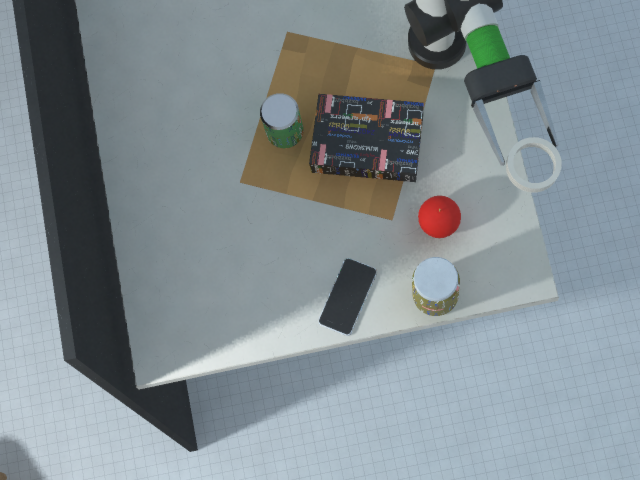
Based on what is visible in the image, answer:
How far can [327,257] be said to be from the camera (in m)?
2.535

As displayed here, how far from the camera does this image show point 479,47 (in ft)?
7.939

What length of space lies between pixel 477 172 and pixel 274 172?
39.3cm

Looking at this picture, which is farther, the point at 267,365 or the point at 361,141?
the point at 267,365

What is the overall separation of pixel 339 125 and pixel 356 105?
52 mm

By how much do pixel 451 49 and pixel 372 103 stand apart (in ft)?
0.636

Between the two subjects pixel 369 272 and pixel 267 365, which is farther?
pixel 267 365

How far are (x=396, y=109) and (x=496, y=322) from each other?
935 mm

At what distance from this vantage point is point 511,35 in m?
3.525

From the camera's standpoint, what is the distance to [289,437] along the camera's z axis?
3.274 metres

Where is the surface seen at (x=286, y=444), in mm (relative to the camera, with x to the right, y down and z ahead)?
(-82, 503, 3270)

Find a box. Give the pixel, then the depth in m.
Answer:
(366, 137), 2.540 m

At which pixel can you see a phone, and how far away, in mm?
(347,297), 2502 mm

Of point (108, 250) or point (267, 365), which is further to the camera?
point (267, 365)

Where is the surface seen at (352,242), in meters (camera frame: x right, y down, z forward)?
(0.062, 0.005, 2.540)

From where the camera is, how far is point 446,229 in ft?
8.108

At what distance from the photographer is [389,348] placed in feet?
10.881

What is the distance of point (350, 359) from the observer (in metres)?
3.317

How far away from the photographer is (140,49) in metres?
2.688
